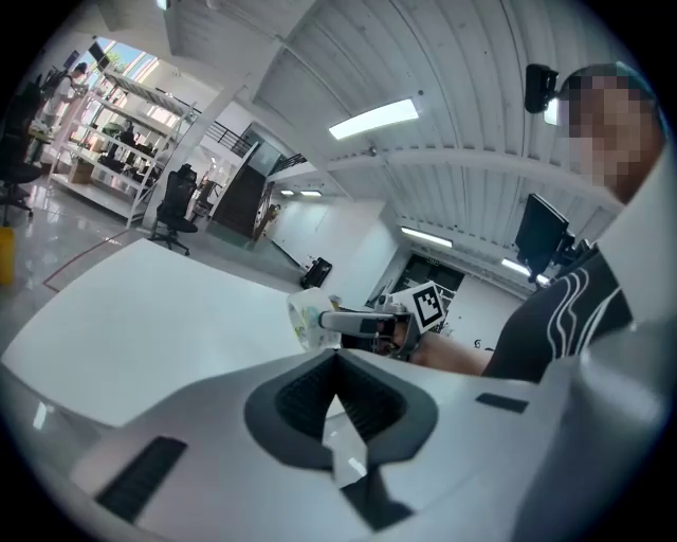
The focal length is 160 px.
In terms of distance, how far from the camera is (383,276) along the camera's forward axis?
4370 millimetres

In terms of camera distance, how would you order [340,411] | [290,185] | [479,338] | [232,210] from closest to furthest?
1. [340,411]
2. [479,338]
3. [232,210]
4. [290,185]

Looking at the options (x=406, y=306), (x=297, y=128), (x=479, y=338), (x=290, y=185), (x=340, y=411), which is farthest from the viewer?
(x=290, y=185)

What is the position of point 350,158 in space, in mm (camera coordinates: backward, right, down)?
(-2584, 232, -2082)

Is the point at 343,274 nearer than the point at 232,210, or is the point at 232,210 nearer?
the point at 343,274

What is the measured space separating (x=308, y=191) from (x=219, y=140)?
5241 mm

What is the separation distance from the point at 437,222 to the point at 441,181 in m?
1.216

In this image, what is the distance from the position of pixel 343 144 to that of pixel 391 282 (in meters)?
3.801

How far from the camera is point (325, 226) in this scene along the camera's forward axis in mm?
4352

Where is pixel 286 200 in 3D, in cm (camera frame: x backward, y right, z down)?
(-610.4, -214.3, -290.6)

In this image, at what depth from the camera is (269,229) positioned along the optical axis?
6125 mm

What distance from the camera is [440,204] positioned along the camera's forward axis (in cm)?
241.2

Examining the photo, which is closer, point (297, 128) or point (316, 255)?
point (297, 128)

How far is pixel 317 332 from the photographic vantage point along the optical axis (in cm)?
21.4

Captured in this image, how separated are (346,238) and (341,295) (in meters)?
1.355

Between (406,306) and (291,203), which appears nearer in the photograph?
(406,306)

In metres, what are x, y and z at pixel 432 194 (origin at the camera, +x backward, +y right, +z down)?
(-2.312, 1.583, -1.294)

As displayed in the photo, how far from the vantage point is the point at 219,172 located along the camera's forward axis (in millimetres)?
5330

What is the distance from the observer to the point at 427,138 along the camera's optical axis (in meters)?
1.400

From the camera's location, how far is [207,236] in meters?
2.392

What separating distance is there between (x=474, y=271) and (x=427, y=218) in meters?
1.917

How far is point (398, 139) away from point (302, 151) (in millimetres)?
1972

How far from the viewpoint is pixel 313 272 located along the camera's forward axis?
12.727 ft
